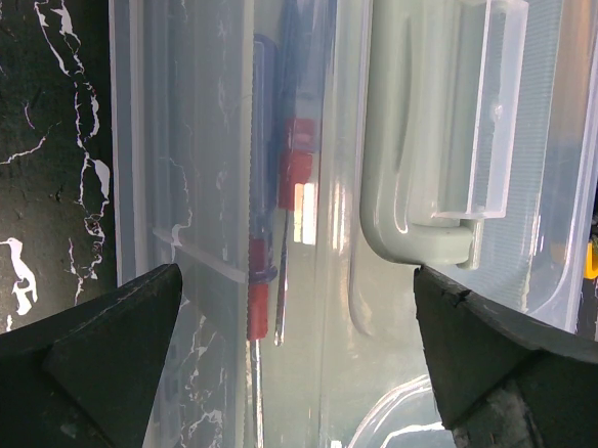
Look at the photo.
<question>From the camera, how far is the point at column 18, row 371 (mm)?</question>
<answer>approx. 64mm</answer>
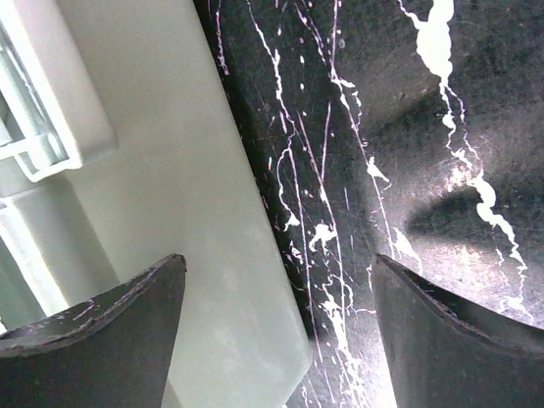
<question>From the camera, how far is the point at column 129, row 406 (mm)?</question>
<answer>approx. 95mm</answer>
